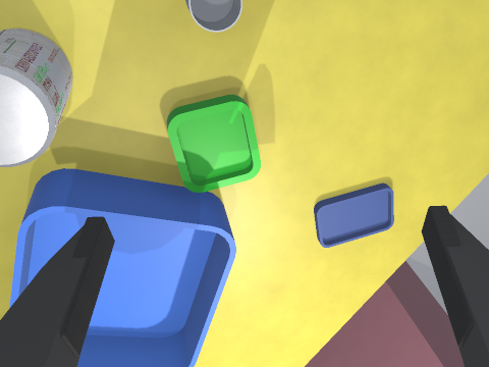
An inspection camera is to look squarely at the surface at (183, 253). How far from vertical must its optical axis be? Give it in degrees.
0 deg
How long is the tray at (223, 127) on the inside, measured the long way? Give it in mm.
74 mm
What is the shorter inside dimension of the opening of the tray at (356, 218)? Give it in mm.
58 mm
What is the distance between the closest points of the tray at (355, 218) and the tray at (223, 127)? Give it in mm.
98 mm
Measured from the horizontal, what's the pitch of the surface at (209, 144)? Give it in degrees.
0 deg
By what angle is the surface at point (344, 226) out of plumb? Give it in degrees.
90 deg
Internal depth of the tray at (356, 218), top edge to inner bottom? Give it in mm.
8 mm
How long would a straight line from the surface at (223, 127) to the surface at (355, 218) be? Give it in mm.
214 mm
